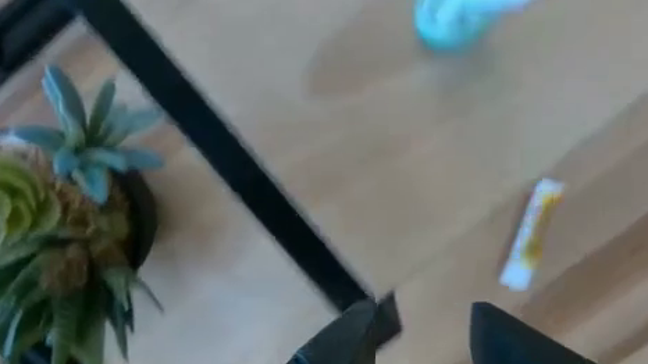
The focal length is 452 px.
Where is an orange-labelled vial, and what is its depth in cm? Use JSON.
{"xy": [531, 235], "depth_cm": 31.0}
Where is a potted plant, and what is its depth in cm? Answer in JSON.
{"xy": [39, 235], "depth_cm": 20.7}
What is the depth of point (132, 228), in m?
0.24
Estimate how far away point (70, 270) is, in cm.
20.5
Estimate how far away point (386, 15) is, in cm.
14.2
